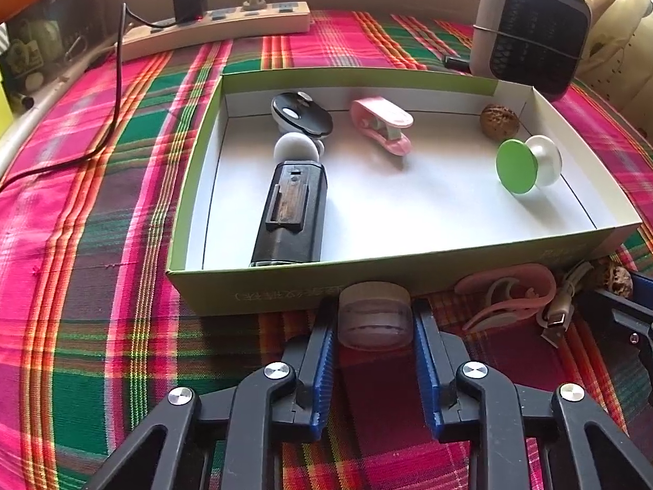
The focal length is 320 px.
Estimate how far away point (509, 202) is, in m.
0.183
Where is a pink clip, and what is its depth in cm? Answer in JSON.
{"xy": [374, 116], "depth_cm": 18.4}
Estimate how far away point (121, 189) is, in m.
0.151
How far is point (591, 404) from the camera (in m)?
0.057
